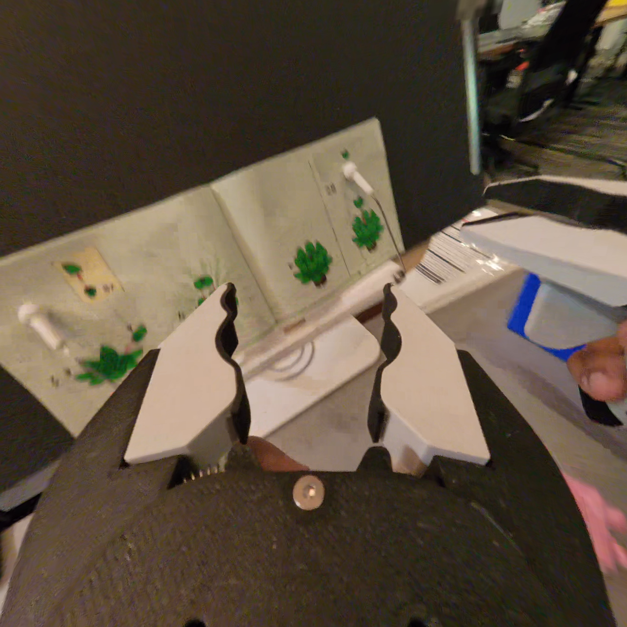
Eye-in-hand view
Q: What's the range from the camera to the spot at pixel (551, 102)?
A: Depth: 63.4 inches.
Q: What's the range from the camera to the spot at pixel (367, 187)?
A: Depth: 7.6 inches.
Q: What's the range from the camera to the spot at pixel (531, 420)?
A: Depth: 10.3 inches.
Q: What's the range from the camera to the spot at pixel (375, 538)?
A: Depth: 1.8 inches.
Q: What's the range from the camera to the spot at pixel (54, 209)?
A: Depth: 4.9 inches.
